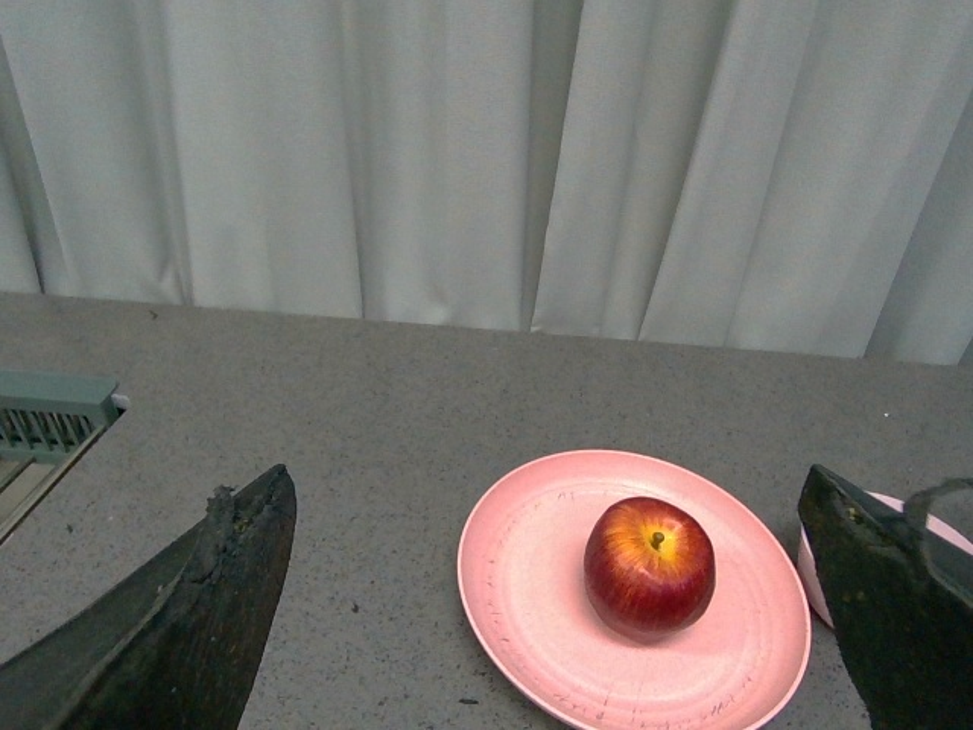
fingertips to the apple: right: 8.4 centimeters, down: 20.1 centimeters, forward: 16.4 centimeters
